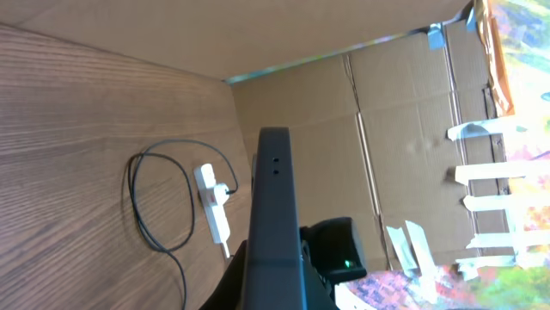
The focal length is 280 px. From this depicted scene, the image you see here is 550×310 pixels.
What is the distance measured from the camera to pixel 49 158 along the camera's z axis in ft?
1.21

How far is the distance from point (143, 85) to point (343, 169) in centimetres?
70.3

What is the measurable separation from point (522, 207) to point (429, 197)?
0.933 feet

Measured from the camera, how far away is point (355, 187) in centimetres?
101.2

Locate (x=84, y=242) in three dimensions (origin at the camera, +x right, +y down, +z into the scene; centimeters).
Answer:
(-27.0, 12.3, 39.1)

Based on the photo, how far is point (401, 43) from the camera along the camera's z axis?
3.004 ft

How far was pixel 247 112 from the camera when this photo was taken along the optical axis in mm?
1067

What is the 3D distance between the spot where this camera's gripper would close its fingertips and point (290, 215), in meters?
0.02

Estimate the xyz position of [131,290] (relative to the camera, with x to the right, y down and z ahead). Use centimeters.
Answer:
(-23.4, 22.0, 45.1)

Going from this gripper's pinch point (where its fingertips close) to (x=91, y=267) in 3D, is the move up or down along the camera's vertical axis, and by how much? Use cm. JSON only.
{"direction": "down", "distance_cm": 12.5}

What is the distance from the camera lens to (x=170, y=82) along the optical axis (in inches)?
26.86

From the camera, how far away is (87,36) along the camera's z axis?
432 millimetres

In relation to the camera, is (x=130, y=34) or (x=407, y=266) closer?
(x=130, y=34)

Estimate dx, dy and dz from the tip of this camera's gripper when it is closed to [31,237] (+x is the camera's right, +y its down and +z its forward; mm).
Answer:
(-291, 64, 235)

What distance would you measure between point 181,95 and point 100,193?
0.36 meters

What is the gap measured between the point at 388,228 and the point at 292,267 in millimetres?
1047

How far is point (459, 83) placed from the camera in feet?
2.94

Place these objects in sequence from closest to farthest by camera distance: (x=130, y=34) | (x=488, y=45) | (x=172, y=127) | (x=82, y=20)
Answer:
(x=82, y=20)
(x=130, y=34)
(x=172, y=127)
(x=488, y=45)

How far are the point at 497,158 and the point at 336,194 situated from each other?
0.53 meters

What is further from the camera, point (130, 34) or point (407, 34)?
point (407, 34)

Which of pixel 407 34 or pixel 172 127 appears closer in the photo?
pixel 172 127

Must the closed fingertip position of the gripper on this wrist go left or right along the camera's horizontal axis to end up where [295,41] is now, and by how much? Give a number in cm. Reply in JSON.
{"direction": "right", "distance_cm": 5.2}

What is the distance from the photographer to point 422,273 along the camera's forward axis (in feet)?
3.31

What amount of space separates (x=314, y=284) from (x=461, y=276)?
1.20 m

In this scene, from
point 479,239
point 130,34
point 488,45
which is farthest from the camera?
point 479,239

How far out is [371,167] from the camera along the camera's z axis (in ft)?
3.25

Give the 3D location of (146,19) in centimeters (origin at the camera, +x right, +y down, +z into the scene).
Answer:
(-20.1, -21.1, 43.1)
